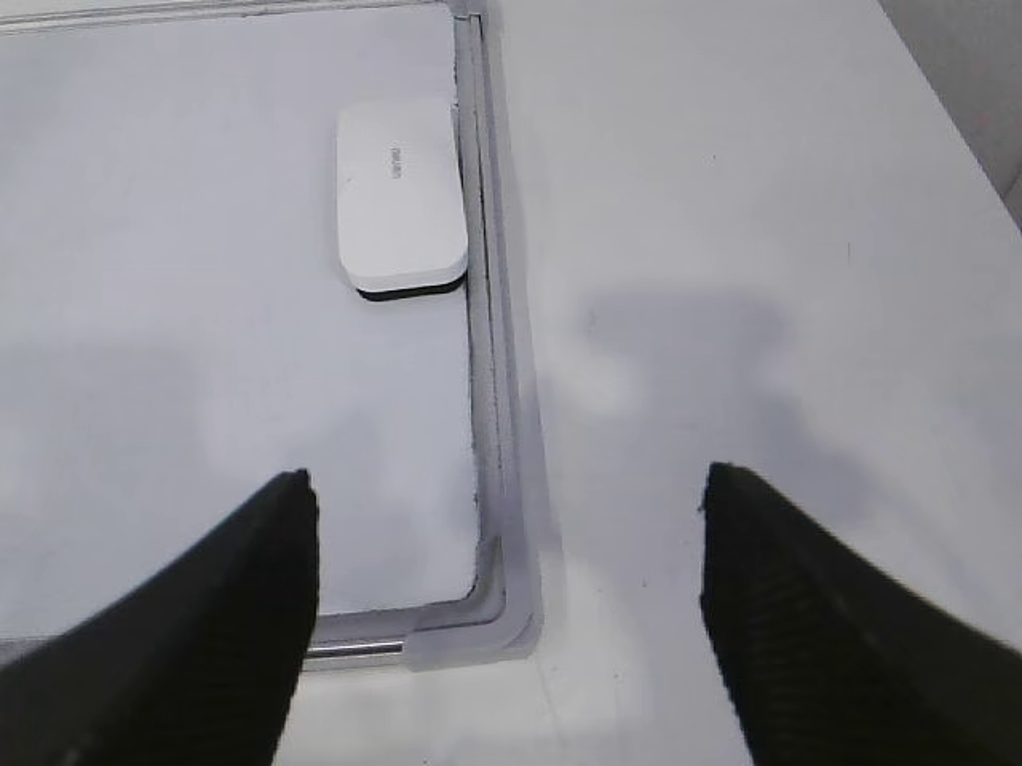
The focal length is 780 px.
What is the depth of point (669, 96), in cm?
50.5
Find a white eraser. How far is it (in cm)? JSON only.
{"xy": [403, 235], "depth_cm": 37.9}
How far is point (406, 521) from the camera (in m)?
0.319
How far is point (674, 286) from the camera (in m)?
0.405
